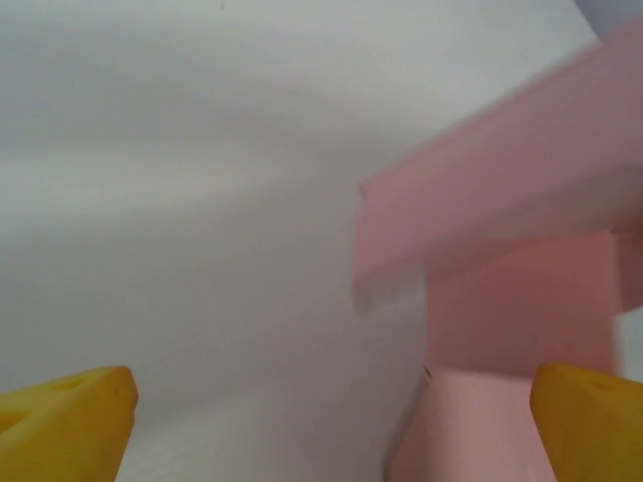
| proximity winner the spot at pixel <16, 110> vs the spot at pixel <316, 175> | spot at pixel <16, 110> |
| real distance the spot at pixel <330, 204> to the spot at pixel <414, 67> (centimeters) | 16.4 |
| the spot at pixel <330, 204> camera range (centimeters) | 22.7 |
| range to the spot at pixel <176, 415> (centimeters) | 15.5 |
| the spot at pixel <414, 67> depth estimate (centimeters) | 31.6 |
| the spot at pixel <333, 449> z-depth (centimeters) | 17.7 |
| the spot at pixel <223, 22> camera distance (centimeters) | 24.1 |
